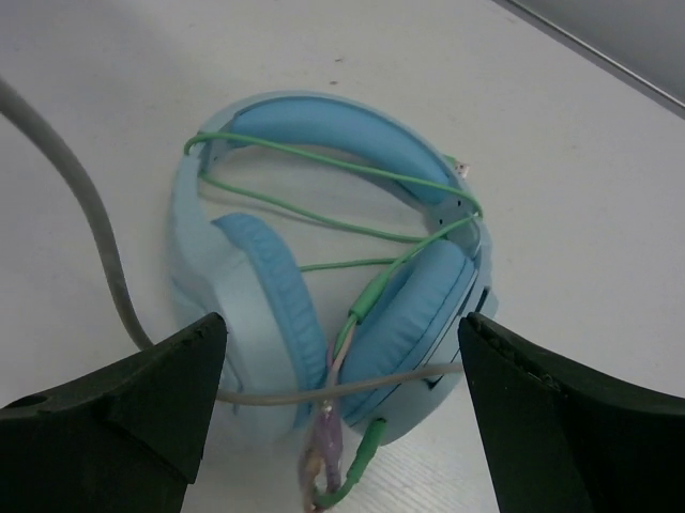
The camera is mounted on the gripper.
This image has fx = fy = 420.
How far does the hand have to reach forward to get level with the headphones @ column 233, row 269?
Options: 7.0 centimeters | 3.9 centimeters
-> 3.9 centimeters
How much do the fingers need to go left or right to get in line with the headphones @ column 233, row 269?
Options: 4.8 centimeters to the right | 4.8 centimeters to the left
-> 4.8 centimeters to the left
